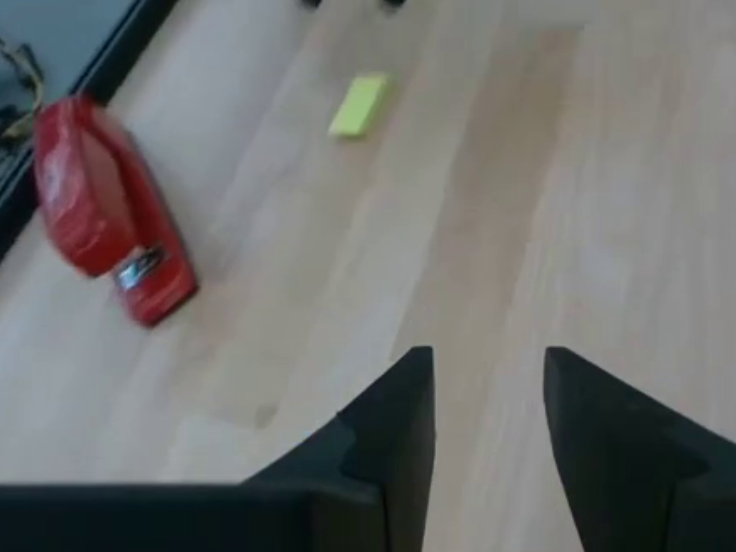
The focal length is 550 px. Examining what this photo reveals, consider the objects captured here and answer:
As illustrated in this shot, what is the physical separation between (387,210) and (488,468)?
0.453 feet

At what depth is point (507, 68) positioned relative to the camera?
29.5 centimetres

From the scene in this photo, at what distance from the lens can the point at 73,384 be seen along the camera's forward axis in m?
0.315

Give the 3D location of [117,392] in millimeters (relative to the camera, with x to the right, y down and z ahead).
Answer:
(-127, 60, 299)

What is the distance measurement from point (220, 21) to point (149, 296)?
0.252 meters

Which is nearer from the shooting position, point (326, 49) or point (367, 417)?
point (367, 417)

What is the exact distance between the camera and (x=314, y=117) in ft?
1.121

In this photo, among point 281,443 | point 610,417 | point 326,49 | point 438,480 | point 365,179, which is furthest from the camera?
point 326,49

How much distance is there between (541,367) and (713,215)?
9.6 cm

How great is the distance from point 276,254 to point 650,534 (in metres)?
0.257

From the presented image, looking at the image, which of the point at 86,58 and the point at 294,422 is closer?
the point at 294,422

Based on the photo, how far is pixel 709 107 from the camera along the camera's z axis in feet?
0.759

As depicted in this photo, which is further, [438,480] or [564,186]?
[564,186]

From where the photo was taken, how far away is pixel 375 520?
0.058 metres

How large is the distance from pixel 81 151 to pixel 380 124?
0.537ft

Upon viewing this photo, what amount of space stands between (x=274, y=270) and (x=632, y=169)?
183 mm

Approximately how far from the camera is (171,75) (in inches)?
17.05

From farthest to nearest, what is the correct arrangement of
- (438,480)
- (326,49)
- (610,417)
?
1. (326,49)
2. (438,480)
3. (610,417)

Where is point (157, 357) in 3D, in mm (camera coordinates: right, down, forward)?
(-107, 42, 299)

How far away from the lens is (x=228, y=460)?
251 millimetres

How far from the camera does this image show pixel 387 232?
0.275 m

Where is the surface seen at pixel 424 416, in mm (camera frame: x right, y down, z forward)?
(9, 22, 86)

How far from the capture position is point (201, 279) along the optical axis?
314 mm
